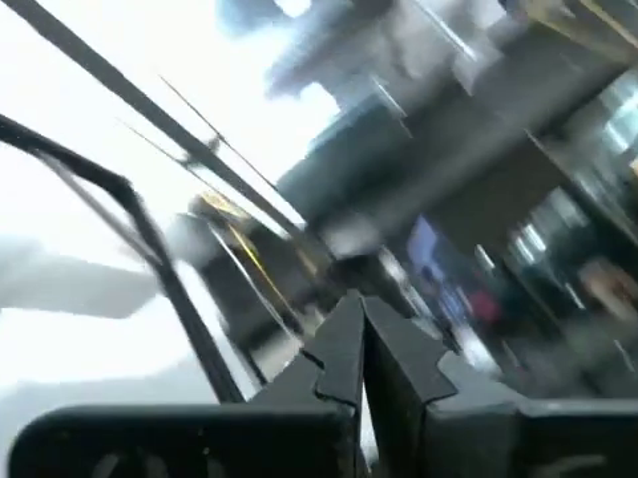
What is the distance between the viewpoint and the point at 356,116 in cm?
349.1

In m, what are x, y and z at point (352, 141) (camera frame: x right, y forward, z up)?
(0.285, 3.611, 0.817)

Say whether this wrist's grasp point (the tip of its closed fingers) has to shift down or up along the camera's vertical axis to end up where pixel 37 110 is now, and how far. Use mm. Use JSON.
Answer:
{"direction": "up", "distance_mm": 560}

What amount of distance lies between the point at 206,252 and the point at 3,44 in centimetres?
264.4

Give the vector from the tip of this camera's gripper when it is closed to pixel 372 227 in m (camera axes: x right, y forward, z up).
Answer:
(0.433, 3.451, 0.112)

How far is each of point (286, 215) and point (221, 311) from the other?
5.269 feet

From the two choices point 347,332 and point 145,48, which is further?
point 145,48

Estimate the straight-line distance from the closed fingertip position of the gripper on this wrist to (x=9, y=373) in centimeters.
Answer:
268.2

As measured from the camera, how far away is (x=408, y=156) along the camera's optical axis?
11.537 feet

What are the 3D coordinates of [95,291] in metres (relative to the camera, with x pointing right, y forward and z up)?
(-1.584, 3.052, -0.372)

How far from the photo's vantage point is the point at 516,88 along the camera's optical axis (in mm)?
3309

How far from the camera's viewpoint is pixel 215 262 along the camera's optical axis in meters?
3.984

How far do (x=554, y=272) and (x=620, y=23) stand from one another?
6.230 feet

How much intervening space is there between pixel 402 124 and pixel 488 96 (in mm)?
696

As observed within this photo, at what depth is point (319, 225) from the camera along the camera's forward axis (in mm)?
3659

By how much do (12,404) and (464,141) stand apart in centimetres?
333.5

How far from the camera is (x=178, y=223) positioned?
3826 mm

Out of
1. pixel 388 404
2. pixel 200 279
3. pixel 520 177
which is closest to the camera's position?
pixel 388 404

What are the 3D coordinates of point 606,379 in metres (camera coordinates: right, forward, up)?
(1.815, 2.677, -0.885)

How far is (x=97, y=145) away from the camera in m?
2.261

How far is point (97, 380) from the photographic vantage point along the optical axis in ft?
8.251

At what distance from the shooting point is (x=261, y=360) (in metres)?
3.789

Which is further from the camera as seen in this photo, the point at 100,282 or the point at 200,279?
the point at 200,279

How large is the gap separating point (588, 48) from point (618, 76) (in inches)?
12.18

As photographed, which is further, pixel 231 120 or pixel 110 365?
pixel 231 120

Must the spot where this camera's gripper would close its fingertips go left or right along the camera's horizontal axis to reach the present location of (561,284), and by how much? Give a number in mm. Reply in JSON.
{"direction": "right", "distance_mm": 1649}

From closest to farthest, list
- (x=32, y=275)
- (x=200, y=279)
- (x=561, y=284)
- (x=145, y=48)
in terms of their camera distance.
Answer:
(x=145, y=48) < (x=32, y=275) < (x=561, y=284) < (x=200, y=279)
